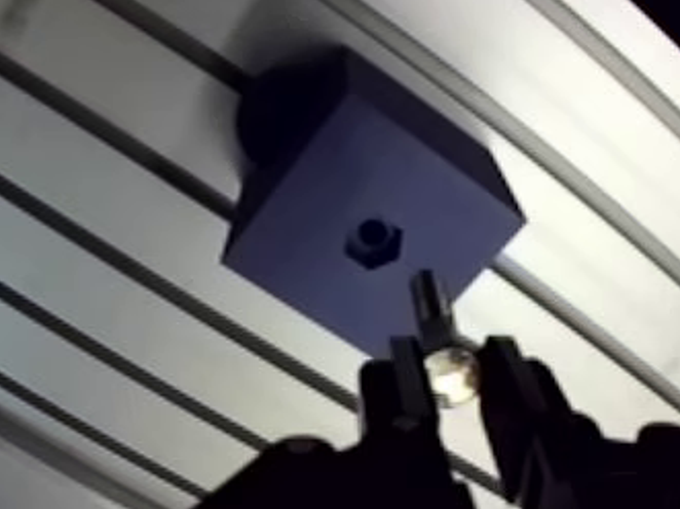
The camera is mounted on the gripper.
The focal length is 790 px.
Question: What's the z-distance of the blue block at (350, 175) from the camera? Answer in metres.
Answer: 0.253 m

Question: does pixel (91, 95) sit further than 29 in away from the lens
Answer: nope

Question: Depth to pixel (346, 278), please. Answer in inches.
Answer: 10.6 in

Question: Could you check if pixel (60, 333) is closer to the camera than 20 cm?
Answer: nope

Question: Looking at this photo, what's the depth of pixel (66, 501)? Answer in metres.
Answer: 0.400 m

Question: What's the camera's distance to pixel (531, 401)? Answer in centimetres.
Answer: 14.6 cm

